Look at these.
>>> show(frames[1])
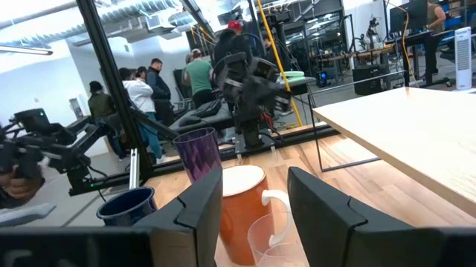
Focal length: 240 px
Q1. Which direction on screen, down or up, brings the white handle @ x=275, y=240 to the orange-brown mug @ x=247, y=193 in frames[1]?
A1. up

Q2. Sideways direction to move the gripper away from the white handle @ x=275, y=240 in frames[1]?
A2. left

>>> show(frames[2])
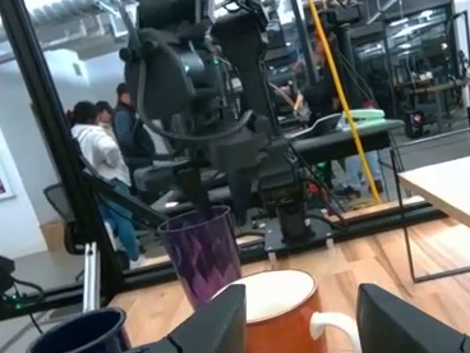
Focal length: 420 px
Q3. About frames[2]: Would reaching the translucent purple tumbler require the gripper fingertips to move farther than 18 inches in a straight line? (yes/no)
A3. No.

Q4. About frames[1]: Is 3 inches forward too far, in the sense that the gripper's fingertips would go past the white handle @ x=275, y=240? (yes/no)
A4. No.

